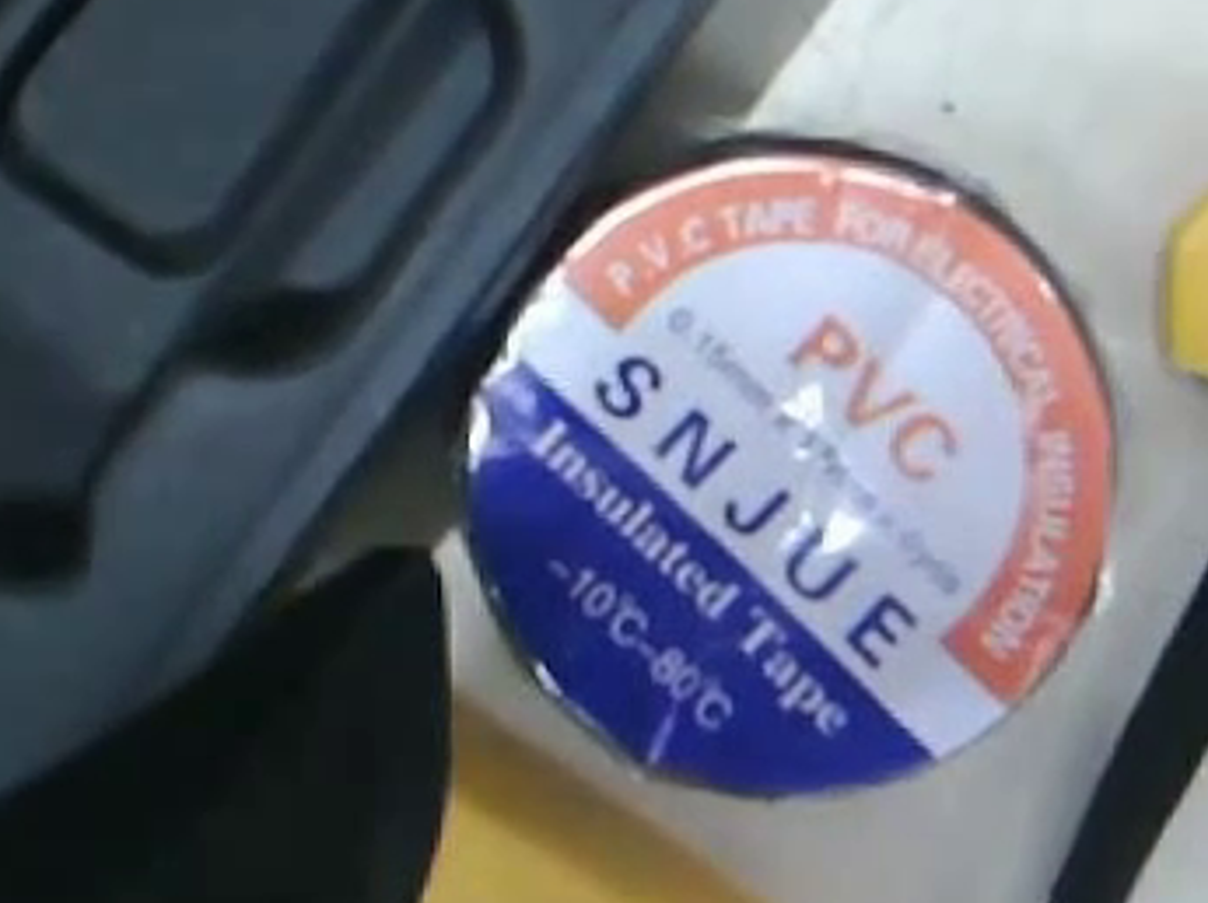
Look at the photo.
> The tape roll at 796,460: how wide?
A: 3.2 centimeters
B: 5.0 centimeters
B: 5.0 centimeters
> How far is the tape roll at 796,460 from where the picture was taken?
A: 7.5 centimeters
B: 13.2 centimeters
B: 13.2 centimeters
